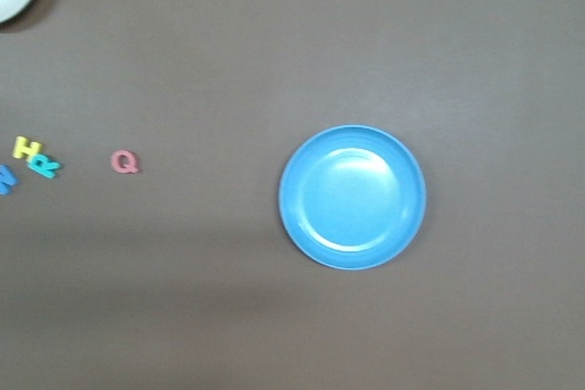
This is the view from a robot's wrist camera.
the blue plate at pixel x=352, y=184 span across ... 7.8 in
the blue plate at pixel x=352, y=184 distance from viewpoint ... 24.1 in
